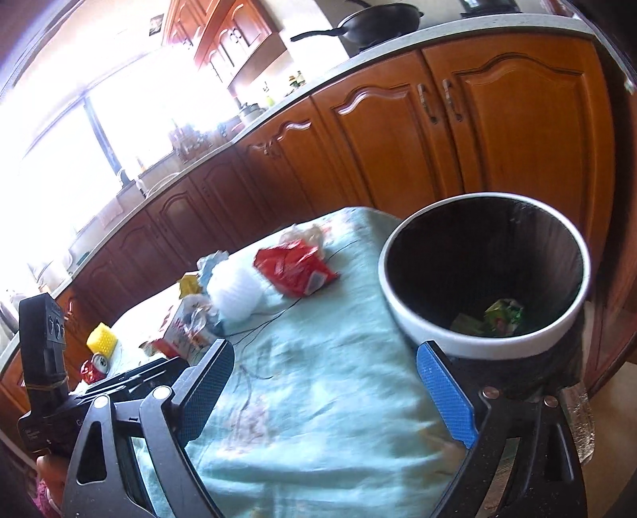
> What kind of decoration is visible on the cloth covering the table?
The cloth bears a floral design with dark, branch-like lines.
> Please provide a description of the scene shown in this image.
The image shows a kitchen with wooden cabinets, where robotic or hand-held grippers are positioned near a cloth-covered table holding assorted wrappers and other small items, beside a lined waste bin.
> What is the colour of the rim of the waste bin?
White
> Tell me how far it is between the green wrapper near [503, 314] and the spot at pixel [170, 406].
About 33.9 cm.
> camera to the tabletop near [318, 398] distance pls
Somewhere near 16.1 cm.
